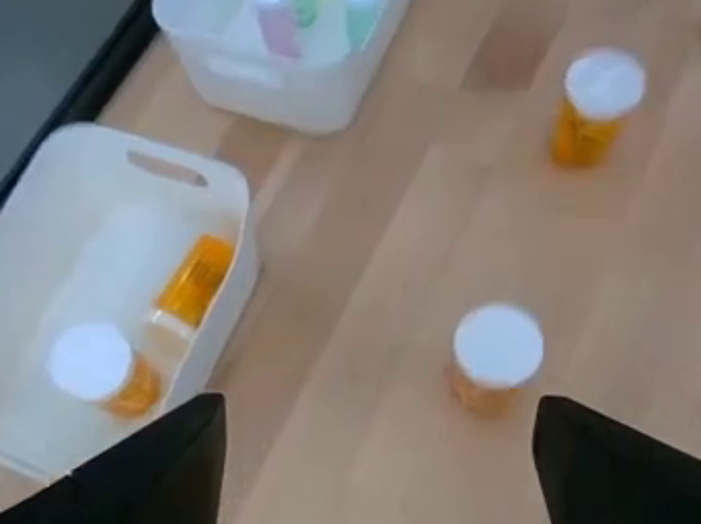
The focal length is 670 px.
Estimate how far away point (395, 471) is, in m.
0.39
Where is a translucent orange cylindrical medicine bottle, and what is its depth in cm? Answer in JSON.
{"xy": [607, 75], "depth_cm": 39.8}
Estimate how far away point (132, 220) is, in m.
0.46
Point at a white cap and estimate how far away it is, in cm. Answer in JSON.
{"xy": [498, 335], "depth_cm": 34.5}
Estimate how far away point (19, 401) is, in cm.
41.6
